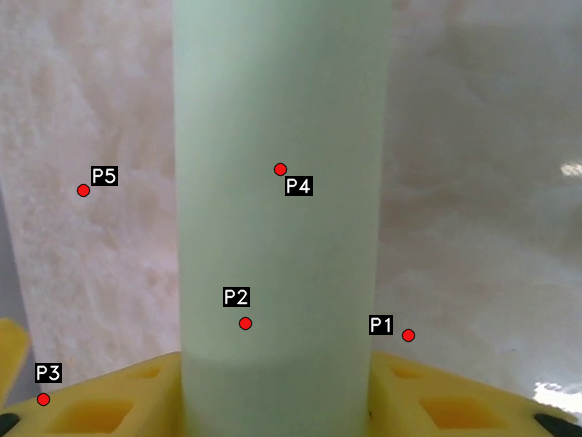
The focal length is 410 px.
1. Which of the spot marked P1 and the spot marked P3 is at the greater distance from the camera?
The spot marked P1
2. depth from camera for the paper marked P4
About 6.6cm
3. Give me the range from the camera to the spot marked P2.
About 7.0cm
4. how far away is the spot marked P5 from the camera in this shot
About 33.1cm
